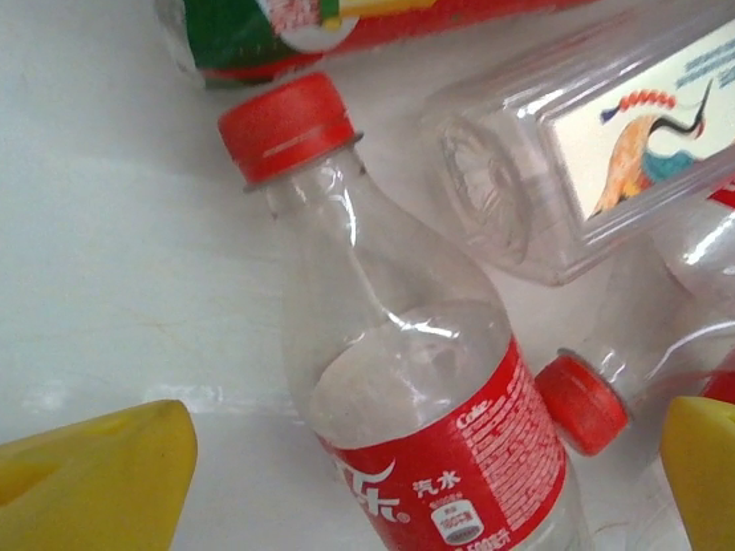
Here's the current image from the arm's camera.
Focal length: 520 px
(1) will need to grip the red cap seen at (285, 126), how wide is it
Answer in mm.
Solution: 18 mm.
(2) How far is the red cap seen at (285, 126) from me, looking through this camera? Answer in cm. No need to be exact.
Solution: 12 cm.
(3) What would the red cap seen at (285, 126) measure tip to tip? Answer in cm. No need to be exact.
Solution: 3 cm.
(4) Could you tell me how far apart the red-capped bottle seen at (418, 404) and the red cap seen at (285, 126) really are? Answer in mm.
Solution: 70 mm.
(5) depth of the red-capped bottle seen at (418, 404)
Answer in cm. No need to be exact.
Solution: 12 cm.
